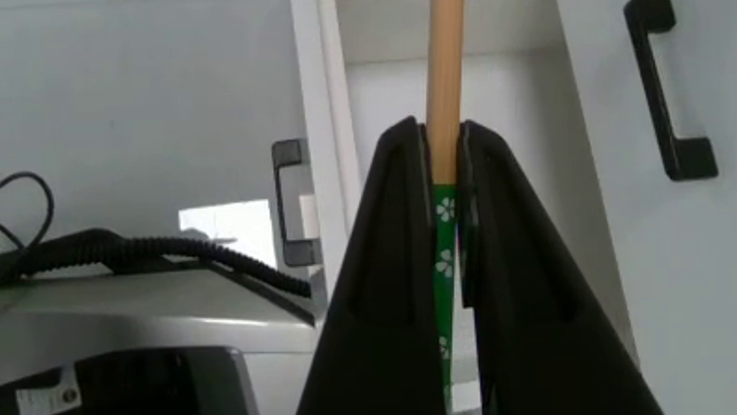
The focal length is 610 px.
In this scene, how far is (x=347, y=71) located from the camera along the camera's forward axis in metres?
0.585

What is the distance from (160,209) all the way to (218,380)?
32.8cm

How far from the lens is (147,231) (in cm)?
88.8

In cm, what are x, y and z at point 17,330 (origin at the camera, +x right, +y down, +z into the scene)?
(-35.2, 12.1, 63.8)

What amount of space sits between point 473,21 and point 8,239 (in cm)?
72.1

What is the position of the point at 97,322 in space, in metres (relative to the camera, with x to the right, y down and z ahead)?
(-0.277, 0.116, 0.647)

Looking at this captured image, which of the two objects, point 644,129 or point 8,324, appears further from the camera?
point 8,324

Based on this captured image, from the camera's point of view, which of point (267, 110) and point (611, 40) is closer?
point (611, 40)

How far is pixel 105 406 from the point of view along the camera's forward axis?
672 mm

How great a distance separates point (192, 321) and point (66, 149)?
16.02 inches

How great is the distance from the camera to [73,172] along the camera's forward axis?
89.6cm

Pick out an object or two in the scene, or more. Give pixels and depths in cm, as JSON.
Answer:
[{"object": "drawer", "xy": [309, 64], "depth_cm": 40.4}]

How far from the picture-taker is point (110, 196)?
0.893m

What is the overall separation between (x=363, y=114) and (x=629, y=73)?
275 millimetres

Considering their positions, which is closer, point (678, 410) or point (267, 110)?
point (678, 410)

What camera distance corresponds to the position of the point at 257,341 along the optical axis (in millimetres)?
664

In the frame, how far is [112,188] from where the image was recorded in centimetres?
89.5

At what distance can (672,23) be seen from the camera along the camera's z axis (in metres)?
0.315
